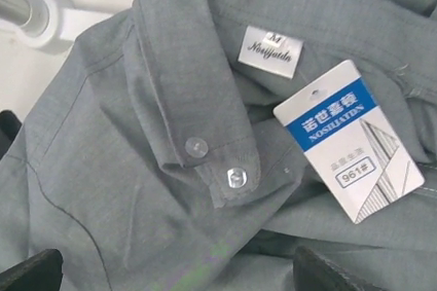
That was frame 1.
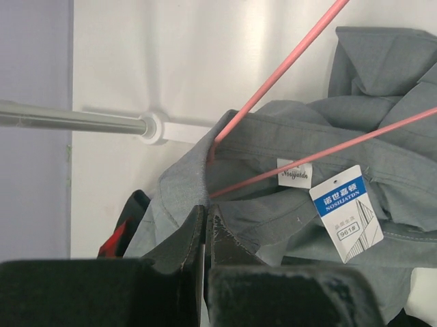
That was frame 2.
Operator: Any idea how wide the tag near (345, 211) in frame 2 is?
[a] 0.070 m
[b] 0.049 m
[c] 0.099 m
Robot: b
